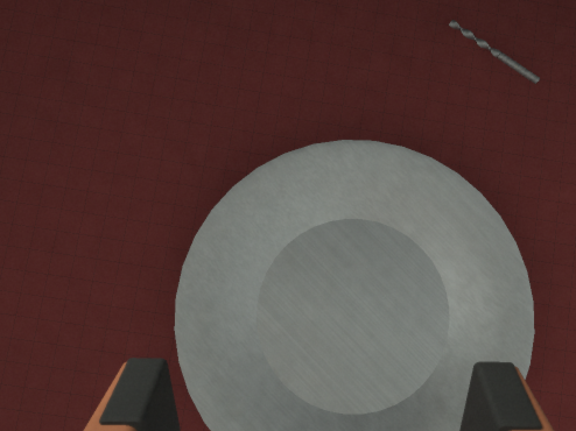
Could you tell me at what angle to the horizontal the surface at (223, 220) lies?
approx. 23°

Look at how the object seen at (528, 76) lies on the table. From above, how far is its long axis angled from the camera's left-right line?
approx. 35°

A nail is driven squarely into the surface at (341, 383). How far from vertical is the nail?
approx. 0°

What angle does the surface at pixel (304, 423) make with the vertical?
approx. 67°

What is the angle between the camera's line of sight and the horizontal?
approx. 80°

